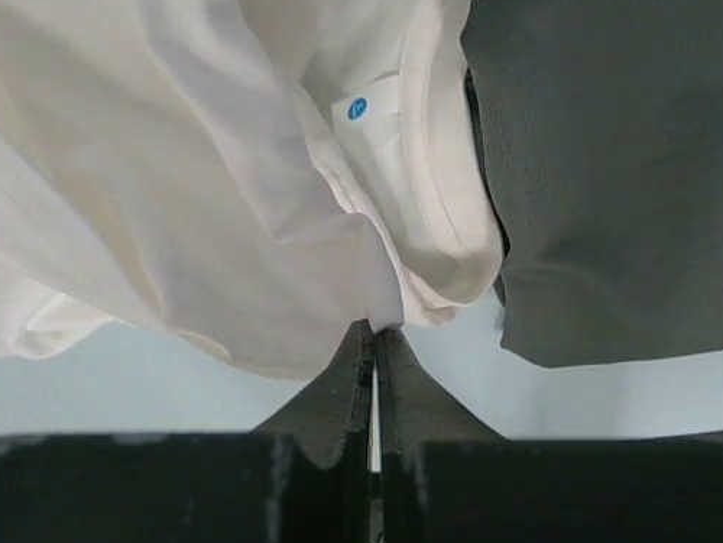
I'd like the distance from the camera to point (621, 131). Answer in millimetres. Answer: 174 millimeters
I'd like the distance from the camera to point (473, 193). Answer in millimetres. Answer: 222 millimeters
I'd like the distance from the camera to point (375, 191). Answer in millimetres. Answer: 224 millimeters
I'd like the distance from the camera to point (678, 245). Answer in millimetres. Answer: 200 millimeters
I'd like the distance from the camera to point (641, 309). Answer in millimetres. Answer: 216 millimeters
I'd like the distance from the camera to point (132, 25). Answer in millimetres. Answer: 177 millimeters
